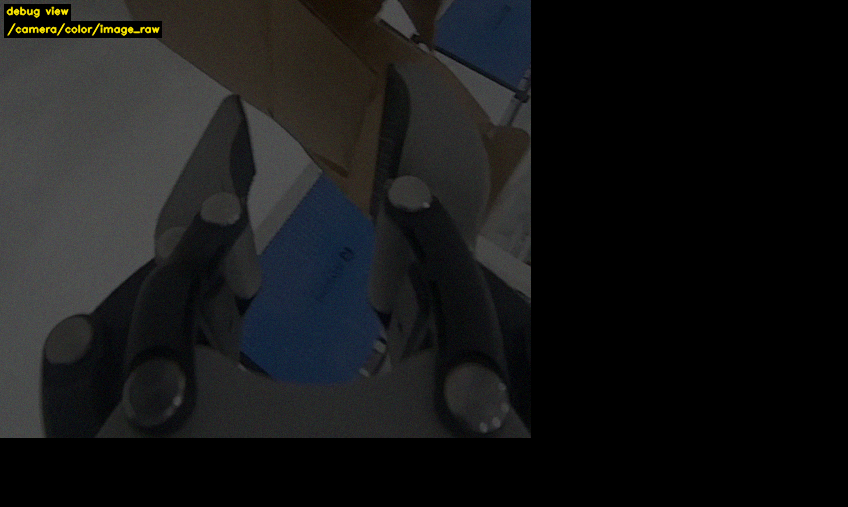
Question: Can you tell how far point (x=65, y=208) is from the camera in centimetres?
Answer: 23.4 cm

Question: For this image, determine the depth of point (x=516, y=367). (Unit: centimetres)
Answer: 7.3 cm

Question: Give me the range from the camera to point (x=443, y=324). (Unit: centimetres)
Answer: 7.0 cm

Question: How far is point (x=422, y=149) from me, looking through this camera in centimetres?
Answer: 9.0 cm

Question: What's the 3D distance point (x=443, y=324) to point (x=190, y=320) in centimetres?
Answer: 3.9 cm

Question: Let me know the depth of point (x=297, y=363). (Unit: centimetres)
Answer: 297.7 cm

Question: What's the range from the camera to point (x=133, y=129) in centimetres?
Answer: 23.4 cm

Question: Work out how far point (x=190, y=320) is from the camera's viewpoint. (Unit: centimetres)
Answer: 7.5 cm

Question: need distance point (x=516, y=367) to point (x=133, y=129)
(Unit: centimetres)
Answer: 20.6 cm

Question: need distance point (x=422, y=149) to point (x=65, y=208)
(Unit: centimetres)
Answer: 19.6 cm

